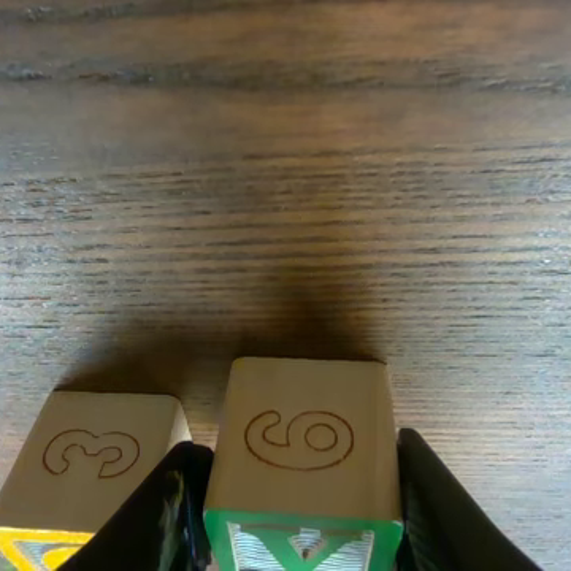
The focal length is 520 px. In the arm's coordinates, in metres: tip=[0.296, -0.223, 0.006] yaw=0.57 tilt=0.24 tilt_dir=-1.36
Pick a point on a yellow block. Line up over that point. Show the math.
Yellow block: pixel (89, 475)
Spot straight below the gripper: (285, 397)
Error right in the picture ≈ -0.035 m
Error up in the picture ≈ 0.000 m
Picture right, in the arm's axes = (cos(yaw), sin(yaw)) = (cos(0.57), sin(0.57)) = (0.842, 0.540)
Picture up, in the arm's axes = (-sin(yaw), cos(yaw)) = (-0.540, 0.842)
Move = error right × picture right + error up × picture up = -0.035 × (0.842, 0.540) + 0.000 × (-0.540, 0.842) = (-0.029, -0.019) m
Goal = tip + move = (0.296, -0.223) + (-0.029, -0.019) = (0.267, -0.242) m
Distance to move = √((-0.029)² + (-0.019)²) = 0.035 m
Lined up before moving (within 0.02 m)? 0.035 ≥ 0.02, so no
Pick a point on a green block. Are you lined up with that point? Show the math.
Green block: pixel (302, 462)
Spot straight below the gripper: (285, 397)
Error right in the picture ≈ 0.004 m
Error up in the picture ≈ 0.017 m (as if seen from straight overhead; perspective puts the point's pixel below the landing spot)
Picture right, in the arm's axes = (cos(yaw), sin(yaw)) = (cos(0.57), sin(0.57)) = (0.842, 0.540)
Picture up, in the arm's axes = (-sin(yaw), cos(yaw)) = (-0.540, 0.842)
Move = error right × picture right + error up × picture up = 0.004 × (0.842, 0.540) + 0.017 × (-0.540, 0.842) = (-0.006, 0.016) m
Goal = tip + move = (0.296, -0.223) + (-0.006, 0.016) = (0.290, -0.207) m
Distance to move = √((-0.006)² + 0.016²) = 0.017 m
Lined up (within 0.02 m)? 0.017 < 0.02, so yes
